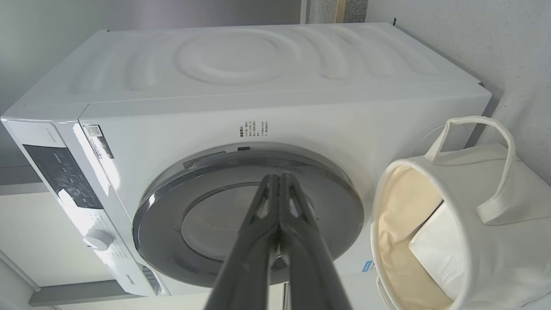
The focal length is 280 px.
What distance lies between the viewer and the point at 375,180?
1.932 ft

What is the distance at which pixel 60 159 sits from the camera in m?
0.47

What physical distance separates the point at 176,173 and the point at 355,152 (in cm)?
32.3

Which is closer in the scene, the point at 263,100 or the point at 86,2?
the point at 263,100

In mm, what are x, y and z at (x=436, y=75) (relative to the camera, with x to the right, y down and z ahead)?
(313, -155, 527)

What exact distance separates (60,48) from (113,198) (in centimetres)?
99.3

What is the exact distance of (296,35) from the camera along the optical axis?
68.6 cm

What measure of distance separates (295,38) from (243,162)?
38.5 cm

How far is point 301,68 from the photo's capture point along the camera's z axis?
546mm

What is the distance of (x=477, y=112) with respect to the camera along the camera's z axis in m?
0.50

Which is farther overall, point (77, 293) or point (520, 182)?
point (77, 293)

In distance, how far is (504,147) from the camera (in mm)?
487

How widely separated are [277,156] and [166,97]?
0.673ft

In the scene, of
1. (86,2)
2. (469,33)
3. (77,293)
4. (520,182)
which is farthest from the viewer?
(77,293)

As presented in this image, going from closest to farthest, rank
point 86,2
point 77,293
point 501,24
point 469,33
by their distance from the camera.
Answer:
point 501,24
point 469,33
point 86,2
point 77,293

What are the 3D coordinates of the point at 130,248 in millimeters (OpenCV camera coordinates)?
(-327, 212, 643)

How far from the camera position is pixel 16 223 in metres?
1.41

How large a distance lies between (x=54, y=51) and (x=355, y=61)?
1.25 m

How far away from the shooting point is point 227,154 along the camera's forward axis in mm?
457

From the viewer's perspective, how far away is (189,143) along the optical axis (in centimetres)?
46.0

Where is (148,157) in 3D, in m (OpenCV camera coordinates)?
(-0.212, 0.005, 0.469)

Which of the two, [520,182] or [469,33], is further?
[469,33]

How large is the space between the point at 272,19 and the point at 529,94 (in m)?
1.01
